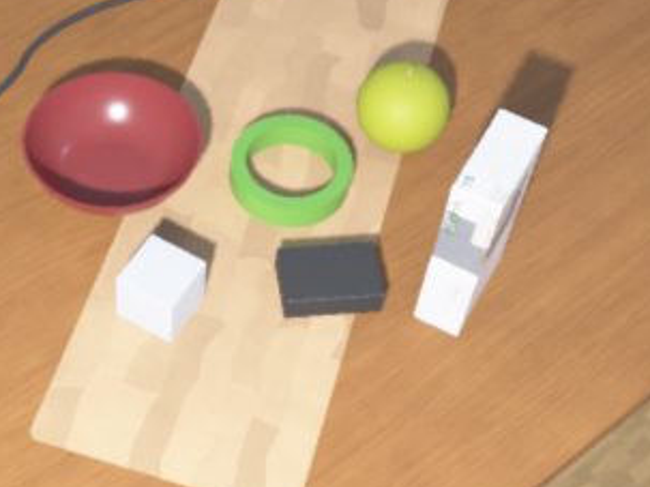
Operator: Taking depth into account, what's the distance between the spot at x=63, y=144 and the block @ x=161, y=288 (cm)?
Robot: about 19.3 centimetres
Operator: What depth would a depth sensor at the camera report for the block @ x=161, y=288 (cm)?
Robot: about 99.4 centimetres
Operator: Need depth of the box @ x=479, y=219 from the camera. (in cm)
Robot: about 94.7 centimetres
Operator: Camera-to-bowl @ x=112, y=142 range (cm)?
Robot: about 112.9 centimetres
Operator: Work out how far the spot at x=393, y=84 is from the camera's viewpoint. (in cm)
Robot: about 111.1 centimetres
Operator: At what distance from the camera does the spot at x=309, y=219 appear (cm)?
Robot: about 109.8 centimetres
